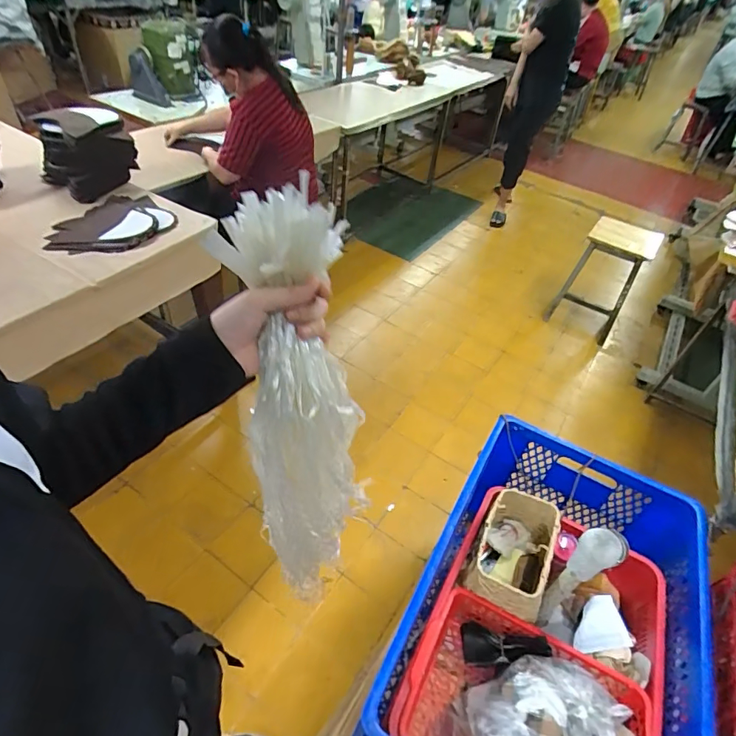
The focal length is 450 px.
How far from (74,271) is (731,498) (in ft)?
5.360

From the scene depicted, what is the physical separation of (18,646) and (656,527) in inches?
49.36

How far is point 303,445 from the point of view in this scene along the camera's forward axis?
478mm

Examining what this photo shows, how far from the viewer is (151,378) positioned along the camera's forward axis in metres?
0.405

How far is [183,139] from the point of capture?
178.5 cm

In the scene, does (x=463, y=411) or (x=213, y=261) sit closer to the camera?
(x=213, y=261)

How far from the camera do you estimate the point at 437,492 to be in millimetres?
1710

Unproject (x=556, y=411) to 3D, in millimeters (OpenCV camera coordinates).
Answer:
(840, 196, 2027)

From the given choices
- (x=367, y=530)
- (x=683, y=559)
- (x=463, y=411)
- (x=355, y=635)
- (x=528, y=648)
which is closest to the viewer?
(x=528, y=648)

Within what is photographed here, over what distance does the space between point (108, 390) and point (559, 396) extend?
202.0cm

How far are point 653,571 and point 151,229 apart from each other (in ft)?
5.145

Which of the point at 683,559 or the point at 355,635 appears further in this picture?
the point at 355,635

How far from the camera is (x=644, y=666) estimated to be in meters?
0.888

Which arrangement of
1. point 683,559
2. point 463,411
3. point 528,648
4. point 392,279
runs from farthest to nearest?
point 392,279 → point 463,411 → point 683,559 → point 528,648

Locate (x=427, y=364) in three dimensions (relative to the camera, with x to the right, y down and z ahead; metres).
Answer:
(0.281, -0.016, 2.146)

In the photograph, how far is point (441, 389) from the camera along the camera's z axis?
6.687ft

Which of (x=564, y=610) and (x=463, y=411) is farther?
(x=463, y=411)

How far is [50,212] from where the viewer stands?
4.349 feet

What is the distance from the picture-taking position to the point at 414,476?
171.9cm

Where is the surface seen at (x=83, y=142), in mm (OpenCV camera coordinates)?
(-850, -675, 1358)

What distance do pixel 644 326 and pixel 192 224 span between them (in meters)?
2.254

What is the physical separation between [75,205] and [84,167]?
4.53 inches

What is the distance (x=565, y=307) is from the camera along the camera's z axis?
2415 mm
